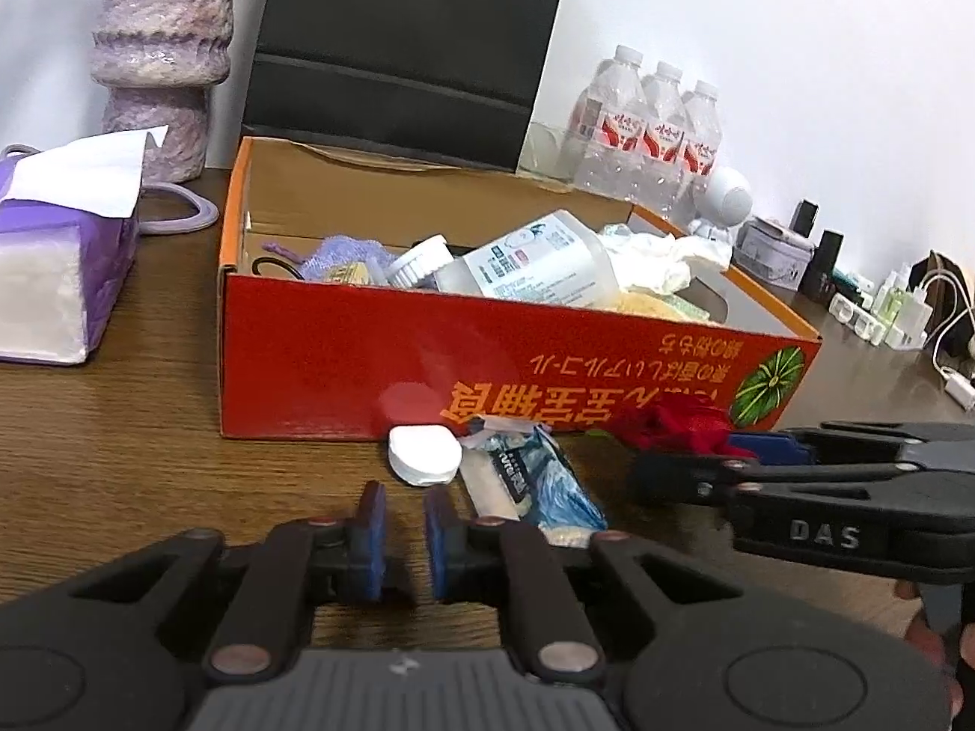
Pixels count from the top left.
breadth of the white round case (centimetres) = 3
closer one (the purple vase, the white round case) = white round case
which farther the plastic bottle vs the red cardboard box = plastic bottle
the blue snack packet observed depth (centimetres) = 20
the purple tissue pack depth value (centimetres) = 19
